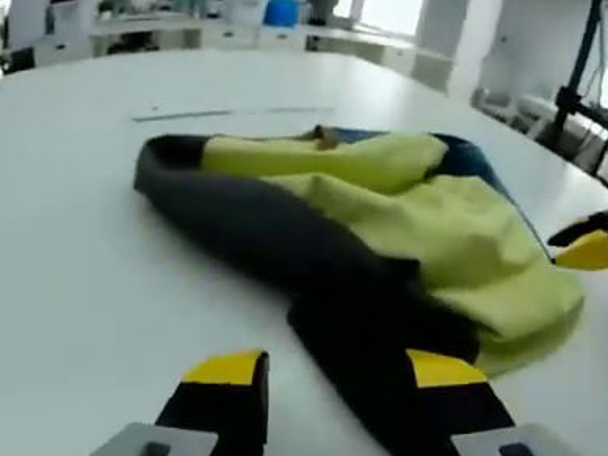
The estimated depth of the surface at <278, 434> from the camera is 4.6 in.
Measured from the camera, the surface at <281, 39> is 84.2 in away.
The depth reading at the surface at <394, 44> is 106.1 in.
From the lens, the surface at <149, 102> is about 16.2 in away.
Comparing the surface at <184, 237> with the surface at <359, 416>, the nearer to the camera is the surface at <359, 416>.
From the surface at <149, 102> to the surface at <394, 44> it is 115.9 in.
